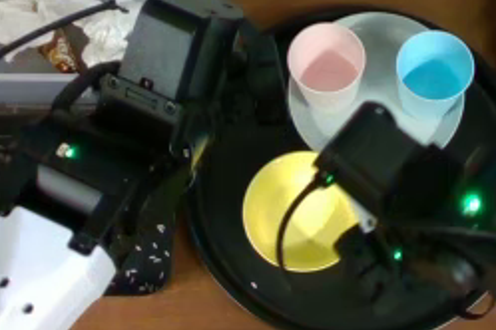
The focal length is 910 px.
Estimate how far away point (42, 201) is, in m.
0.462
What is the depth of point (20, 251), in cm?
45.0
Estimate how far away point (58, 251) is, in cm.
45.1
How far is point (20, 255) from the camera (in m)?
0.449
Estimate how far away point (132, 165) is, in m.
0.474
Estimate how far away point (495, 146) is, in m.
0.538
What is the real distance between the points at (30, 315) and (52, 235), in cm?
4.0
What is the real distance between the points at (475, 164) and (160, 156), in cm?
18.4
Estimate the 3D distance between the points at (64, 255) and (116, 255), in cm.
3.8
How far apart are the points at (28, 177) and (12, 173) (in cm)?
0.9
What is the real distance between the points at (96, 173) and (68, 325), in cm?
8.0
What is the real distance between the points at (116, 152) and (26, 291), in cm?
8.2
